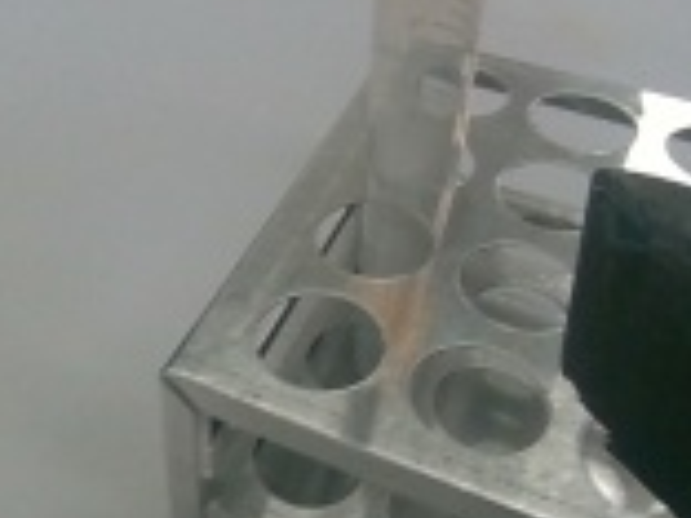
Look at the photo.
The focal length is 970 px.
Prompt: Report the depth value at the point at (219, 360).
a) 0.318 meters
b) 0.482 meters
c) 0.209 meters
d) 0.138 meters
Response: d

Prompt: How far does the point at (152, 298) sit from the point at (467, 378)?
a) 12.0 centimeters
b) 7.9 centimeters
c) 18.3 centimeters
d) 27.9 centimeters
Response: a

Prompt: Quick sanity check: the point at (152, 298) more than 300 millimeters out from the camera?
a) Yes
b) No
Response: b

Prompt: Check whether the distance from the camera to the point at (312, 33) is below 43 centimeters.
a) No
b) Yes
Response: b

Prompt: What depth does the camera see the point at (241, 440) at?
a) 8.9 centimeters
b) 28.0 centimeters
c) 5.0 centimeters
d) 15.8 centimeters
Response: d

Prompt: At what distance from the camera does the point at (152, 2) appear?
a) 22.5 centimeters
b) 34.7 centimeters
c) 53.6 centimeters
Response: b

